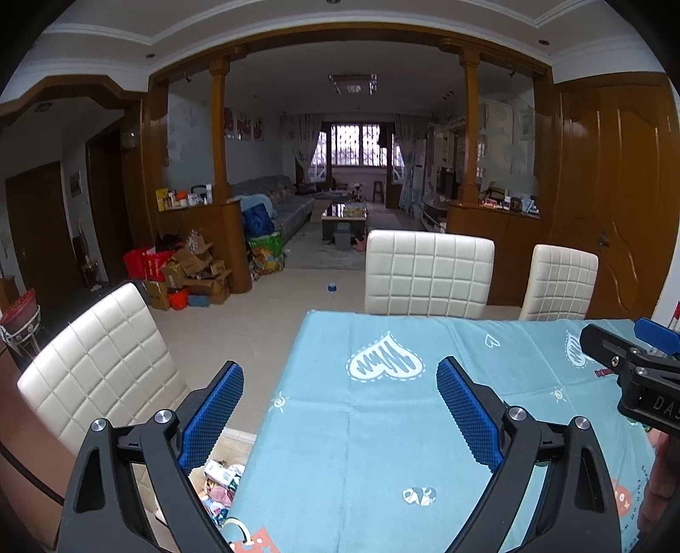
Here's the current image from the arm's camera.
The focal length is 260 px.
Q: Of the spot at [331, 244] and the spot at [388, 401], which is a longer way from the camera?
A: spot at [331, 244]
Q: Depth-wise, which is further back, the spot at [196, 309] or the box at [221, 485]?
A: spot at [196, 309]
Q: Checking: how far is the spot at [325, 120] from my camera right now (centimetres)? Number only.
A: 488
Q: How much further from the camera does the spot at [268, 100] appear to be than the spot at [328, 300] (centimetres)? Number only.
A: 146
Q: What's the camera depth reading for the spot at [205, 103] (centimetres)? Number only.
A: 170
